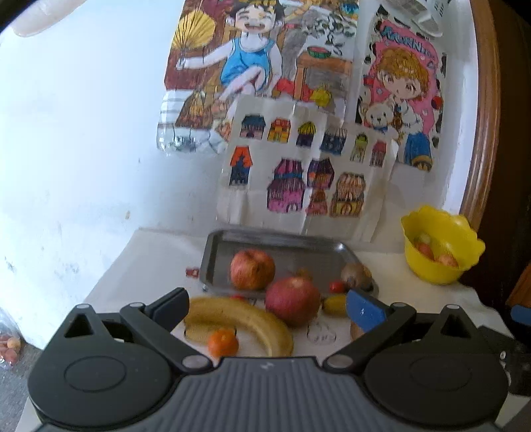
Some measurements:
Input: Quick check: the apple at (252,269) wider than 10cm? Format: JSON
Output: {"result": false}
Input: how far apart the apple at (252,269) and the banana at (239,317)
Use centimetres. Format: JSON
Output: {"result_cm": 8.4}
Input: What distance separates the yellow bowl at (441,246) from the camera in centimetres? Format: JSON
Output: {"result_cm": 53.7}
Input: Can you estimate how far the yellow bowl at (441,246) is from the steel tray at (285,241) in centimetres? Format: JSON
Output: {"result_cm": 42.8}
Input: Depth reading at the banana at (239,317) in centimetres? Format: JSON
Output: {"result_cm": 27.3}
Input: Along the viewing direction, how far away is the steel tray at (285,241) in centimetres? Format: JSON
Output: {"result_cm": 52.9}
